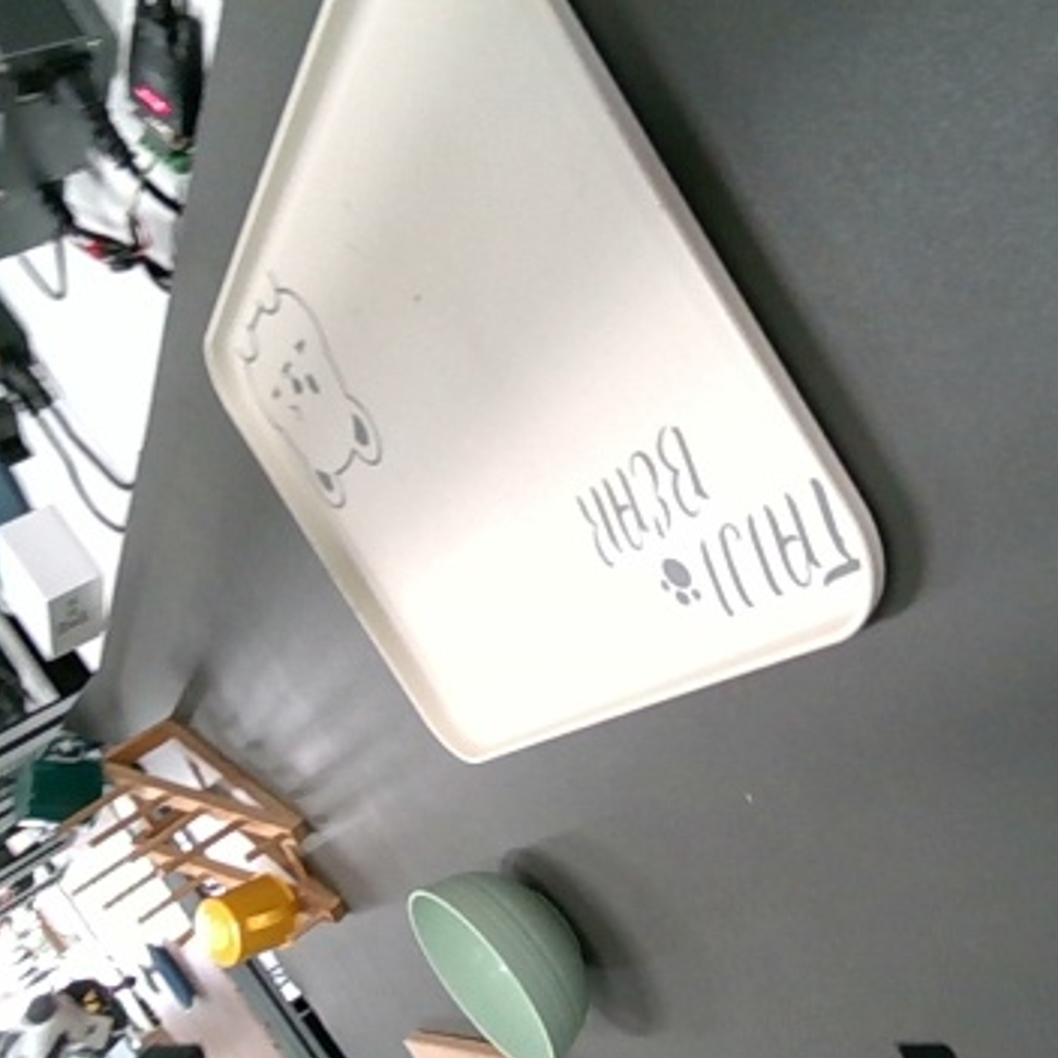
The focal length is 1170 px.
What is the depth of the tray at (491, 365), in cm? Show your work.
Physical span ~ 26.9 cm
Edge pixels: (307, 57), (683, 690)
Span in pixels = sqrt((683 - 307)**2 + (690 - 57)**2) = 736 px
Depth = focal length * physical span / span in pixels = 1170 * 26.9 / 736 = 42.8 cm
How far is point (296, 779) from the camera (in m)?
0.988
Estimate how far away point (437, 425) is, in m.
0.498
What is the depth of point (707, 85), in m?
0.305
